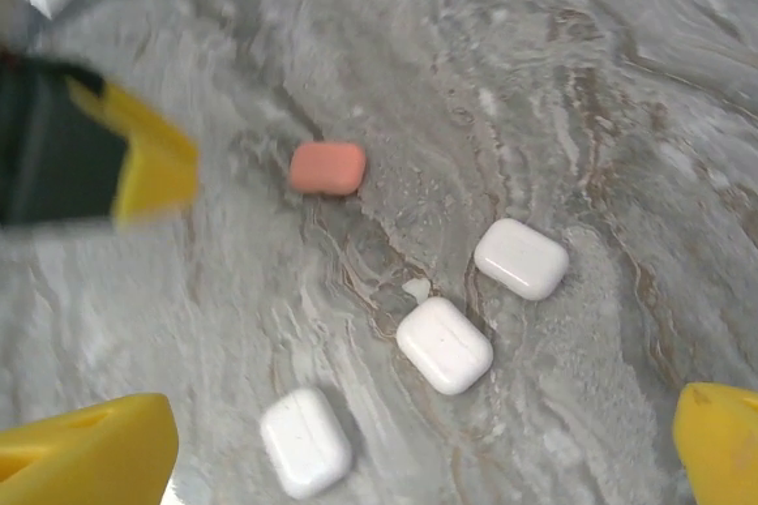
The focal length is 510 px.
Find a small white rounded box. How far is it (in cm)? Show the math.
Pixel: (514, 255)
Edges: (482, 236), (558, 281)
Span in pixels = √((558 − 482)² + (281 − 236)²) = 88 px
True span ≈ 5.9 cm
Distance from the camera = focal length × true span / span in pixels = 510 × 5.9 / 88 = 34.2 cm
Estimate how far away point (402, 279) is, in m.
0.36
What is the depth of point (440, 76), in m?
0.46
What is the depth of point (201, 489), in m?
0.31
